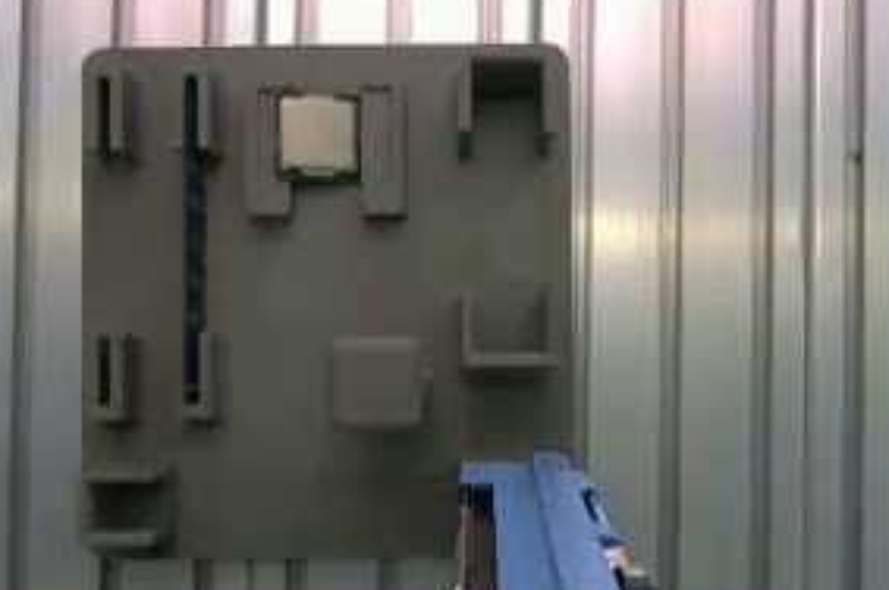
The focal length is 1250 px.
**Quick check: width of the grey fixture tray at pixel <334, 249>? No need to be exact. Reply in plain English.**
Best guess: 8 inches.

